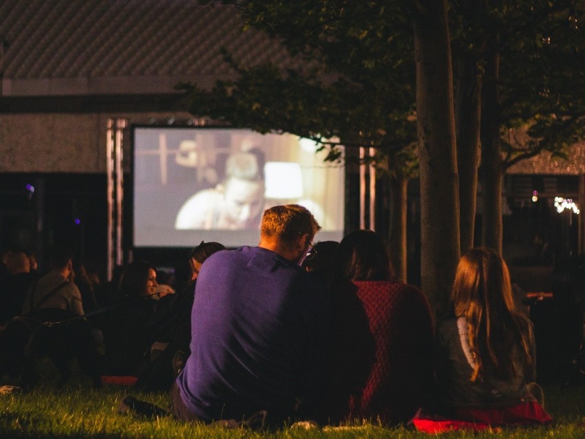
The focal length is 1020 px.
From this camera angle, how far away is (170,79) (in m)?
28.6

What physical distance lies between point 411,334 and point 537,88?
8.88 m

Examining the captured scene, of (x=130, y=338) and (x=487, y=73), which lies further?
(x=487, y=73)

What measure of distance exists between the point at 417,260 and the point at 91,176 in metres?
9.32

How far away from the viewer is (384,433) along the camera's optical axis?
5.69 m

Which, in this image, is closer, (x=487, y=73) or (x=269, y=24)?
(x=269, y=24)

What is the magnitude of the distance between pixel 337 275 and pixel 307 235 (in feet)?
1.24

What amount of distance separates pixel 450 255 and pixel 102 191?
63.7ft

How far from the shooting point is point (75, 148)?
1092 inches

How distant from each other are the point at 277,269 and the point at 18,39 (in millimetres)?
25829

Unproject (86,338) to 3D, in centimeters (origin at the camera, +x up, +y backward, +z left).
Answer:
(-108, -927, 187)

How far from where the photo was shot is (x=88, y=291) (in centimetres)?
1273

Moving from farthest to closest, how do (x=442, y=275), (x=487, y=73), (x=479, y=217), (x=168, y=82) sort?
1. (x=168, y=82)
2. (x=479, y=217)
3. (x=487, y=73)
4. (x=442, y=275)

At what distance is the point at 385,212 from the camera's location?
26250mm

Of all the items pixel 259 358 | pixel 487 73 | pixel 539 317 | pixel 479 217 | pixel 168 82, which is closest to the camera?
pixel 259 358

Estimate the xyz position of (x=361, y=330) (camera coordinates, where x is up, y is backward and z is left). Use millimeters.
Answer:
(-633, -5785, -393)

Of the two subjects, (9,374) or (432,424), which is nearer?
(432,424)

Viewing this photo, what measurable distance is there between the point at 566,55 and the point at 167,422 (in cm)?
956

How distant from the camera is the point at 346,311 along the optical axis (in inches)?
229

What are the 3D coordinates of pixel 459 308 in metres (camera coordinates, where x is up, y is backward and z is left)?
(-0.51, -5.79, -0.95)

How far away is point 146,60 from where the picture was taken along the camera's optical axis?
95.4ft

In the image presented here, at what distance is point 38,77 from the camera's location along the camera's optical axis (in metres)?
28.8

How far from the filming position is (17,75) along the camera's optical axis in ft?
95.2
